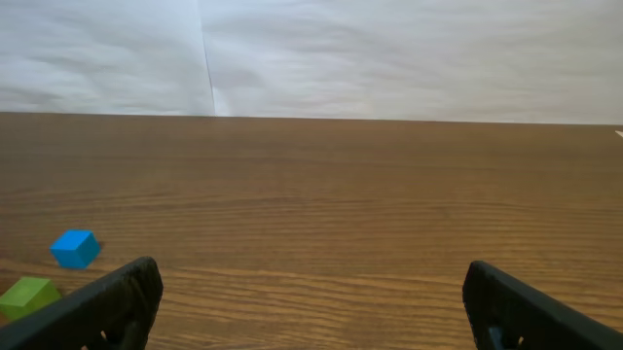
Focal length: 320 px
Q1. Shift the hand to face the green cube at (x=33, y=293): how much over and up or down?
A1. That's 23.0 cm left and 13.3 cm down.

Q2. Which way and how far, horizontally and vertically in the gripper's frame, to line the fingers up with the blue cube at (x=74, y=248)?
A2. Shift 23.2 cm left and 13.1 cm down.

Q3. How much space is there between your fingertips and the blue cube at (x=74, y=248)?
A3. 31.1 cm away.

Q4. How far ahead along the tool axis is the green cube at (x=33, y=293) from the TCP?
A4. That'd be 10.7 cm.

